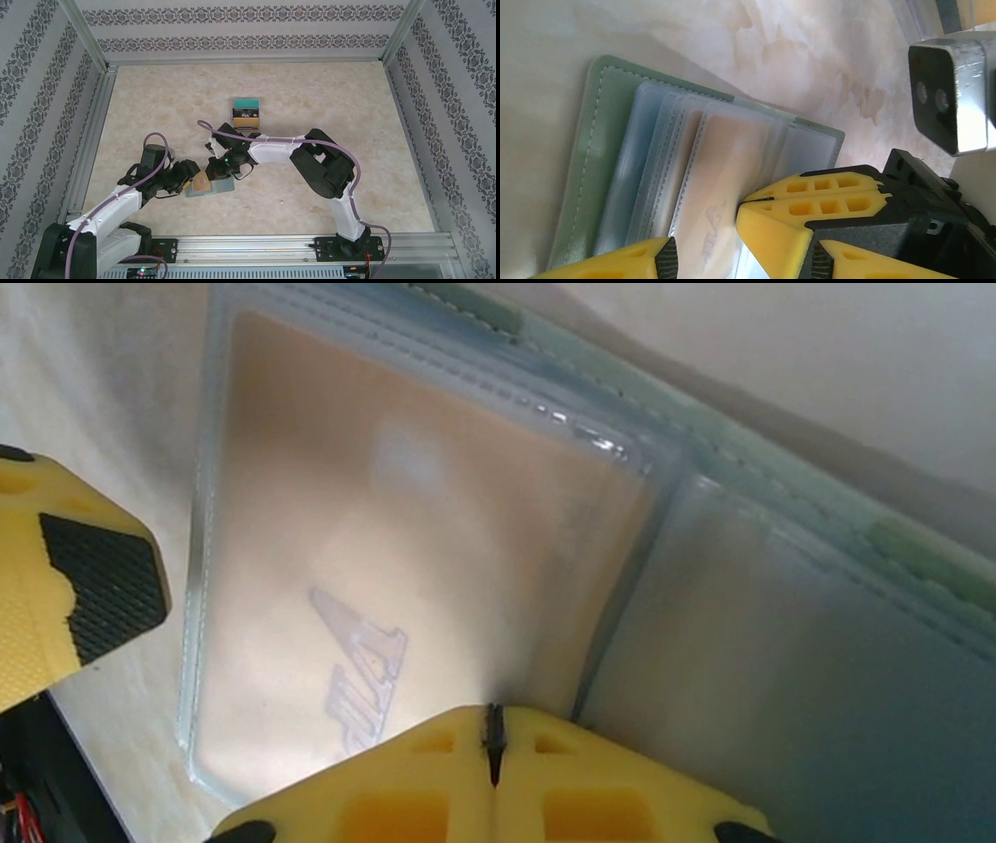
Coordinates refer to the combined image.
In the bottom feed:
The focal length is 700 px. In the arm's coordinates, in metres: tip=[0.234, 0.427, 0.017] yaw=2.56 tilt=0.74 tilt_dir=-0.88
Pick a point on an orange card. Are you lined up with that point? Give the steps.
Orange card: at (406, 566)
Spot straight below the gripper: (529, 724)
Error right in the image: about -0.013 m
Error up in the image: about 0.023 m
Image right, in the arm's axes = (cos(yaw), sin(yaw)) = (cos(2.56), sin(2.56)) = (-0.836, 0.549)
Image up, in the arm's axes = (-sin(yaw), cos(yaw)) = (-0.549, -0.836)
Move = error right * image right + error up * image up = -0.013 * (-0.836, 0.549) + 0.023 * (-0.549, -0.836) = (-0.002, -0.026) m
Goal = tip + move = (0.234, 0.427) + (-0.002, -0.026) = (0.232, 0.401) m
Distance to move = sqrt((-0.002)^2 + (-0.026)^2) = 0.026 m
Lined up (within 0.02 m)? 0.026 >= 0.02, so no
